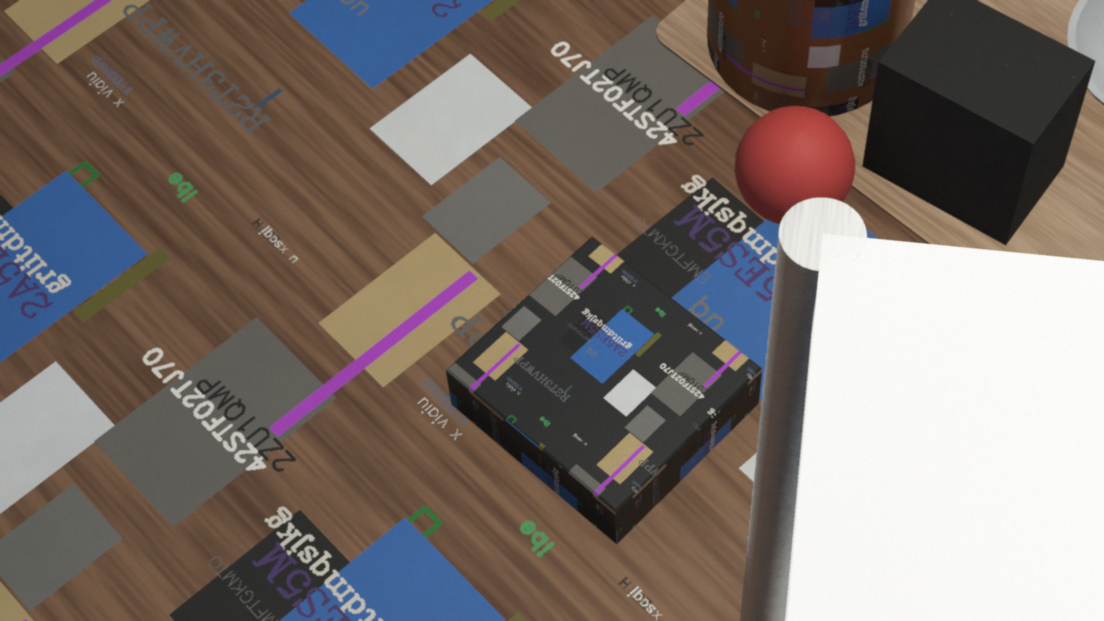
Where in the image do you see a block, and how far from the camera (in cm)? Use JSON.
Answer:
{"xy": [975, 113], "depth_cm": 75.2}

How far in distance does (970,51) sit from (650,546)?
8.31 inches

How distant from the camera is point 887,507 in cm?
41.0

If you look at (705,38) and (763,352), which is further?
(705,38)

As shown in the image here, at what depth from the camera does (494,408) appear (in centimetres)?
74.5

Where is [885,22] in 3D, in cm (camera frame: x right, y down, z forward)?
(12.4, -10.7, 78.8)

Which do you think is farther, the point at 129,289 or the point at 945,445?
the point at 129,289

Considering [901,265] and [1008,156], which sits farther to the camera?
[1008,156]

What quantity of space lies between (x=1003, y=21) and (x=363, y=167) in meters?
0.249

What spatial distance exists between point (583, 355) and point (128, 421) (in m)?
0.169

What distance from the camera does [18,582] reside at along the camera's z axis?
2.452 ft

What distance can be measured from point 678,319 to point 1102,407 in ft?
1.135

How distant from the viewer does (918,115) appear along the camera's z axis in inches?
30.46

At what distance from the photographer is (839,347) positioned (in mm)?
429

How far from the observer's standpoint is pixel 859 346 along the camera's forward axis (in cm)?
42.9

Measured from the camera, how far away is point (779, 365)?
47.9 centimetres

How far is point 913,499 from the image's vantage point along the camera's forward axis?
1.349ft

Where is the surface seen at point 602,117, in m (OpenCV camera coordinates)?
(0.020, -0.076, 0.840)
